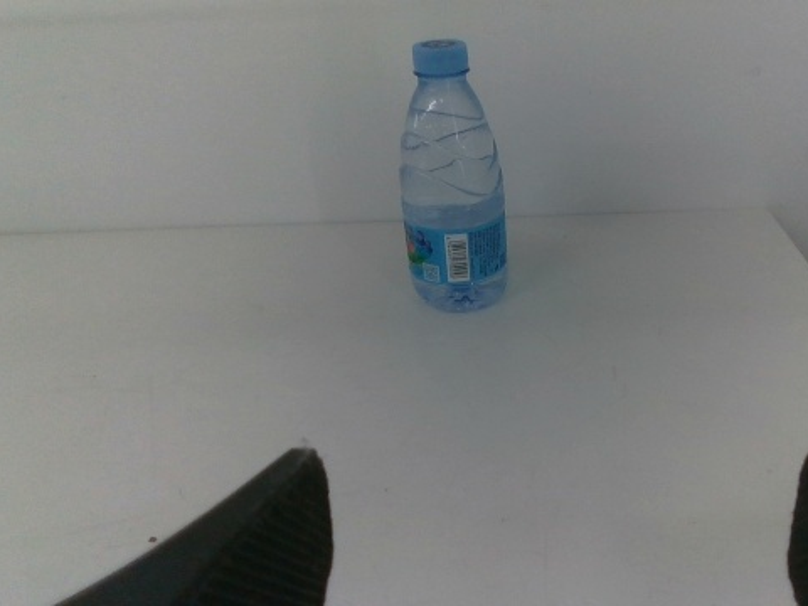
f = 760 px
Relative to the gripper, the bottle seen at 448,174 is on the left.
